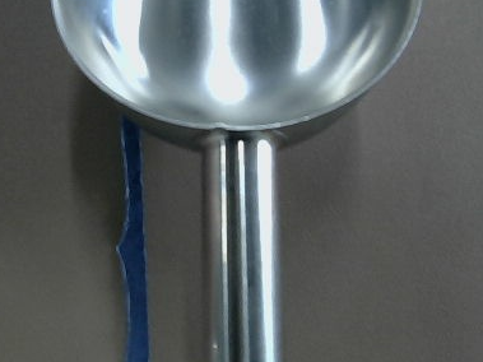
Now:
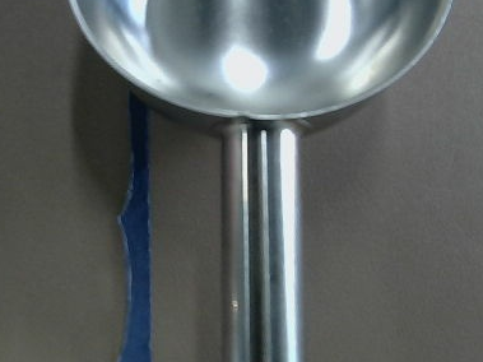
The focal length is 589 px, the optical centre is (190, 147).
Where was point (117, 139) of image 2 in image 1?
[113, 174]
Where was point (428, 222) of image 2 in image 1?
[400, 243]
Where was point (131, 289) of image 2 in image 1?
[130, 312]
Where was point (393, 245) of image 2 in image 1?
[368, 265]
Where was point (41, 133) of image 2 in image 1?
[44, 171]
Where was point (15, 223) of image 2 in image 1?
[23, 254]
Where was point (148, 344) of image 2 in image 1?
out of view
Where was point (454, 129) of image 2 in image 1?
[422, 156]
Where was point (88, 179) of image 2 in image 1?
[88, 212]
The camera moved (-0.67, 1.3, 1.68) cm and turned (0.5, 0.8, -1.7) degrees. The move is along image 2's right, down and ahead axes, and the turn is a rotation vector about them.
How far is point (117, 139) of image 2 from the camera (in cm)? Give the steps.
Match in image 1: (113, 174)
Lens distortion: small
With the camera's turn undone = (113, 174) rotated by (-0.5, -0.8, 1.7) degrees = (104, 177)
Shift in y = 177 - 139 = 38 px
Pixels from centre = 177 - 147 = 30 px
Depth = (focal length * move down - pixels from centre * move ahead) / shift = (589 * 1.3 - 30 * 1.68) / 38 = (765.7 - 50.4) / 38 = 715.3 / 38 = 18.8 cm
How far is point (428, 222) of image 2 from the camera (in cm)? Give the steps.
Match in image 1: (400, 243)
Lens distortion: small
With the camera's turn undone = (400, 243) rotated by (-0.5, -0.8, 1.7) degrees = (388, 254)
Shift in x = 388 - 428 = -40 px
Pixels from centre = 388 - 190 = 198 px
Depth = (focal length * move right - pixels from centre * move ahead) / shift = (589 * (-0.67) - 198 * 1.68) / (-40) = (-394.63 - 332.64) / (-40) = -727.27 / (-40) = 18.2 cm
